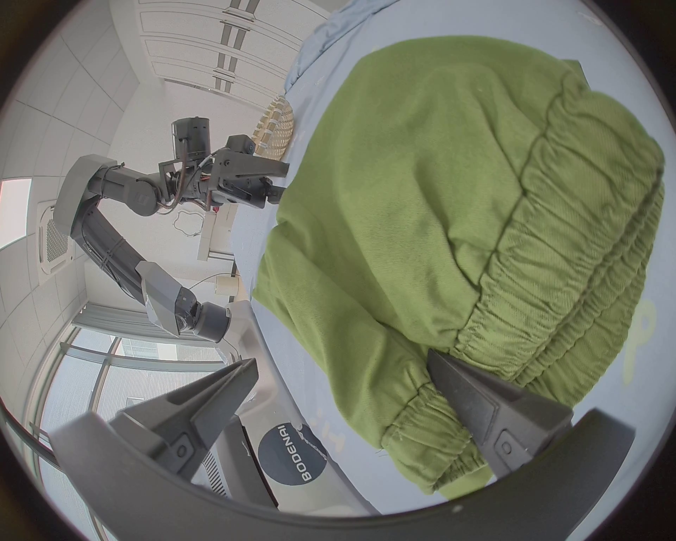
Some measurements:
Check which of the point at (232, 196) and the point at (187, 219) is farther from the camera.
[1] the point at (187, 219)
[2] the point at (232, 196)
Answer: [1]
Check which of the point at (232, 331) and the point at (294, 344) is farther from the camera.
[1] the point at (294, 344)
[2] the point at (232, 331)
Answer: [2]
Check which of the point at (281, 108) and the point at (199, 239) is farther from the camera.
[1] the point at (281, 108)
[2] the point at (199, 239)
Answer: [2]
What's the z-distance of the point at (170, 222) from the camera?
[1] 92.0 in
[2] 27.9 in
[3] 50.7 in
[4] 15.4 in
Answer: [1]
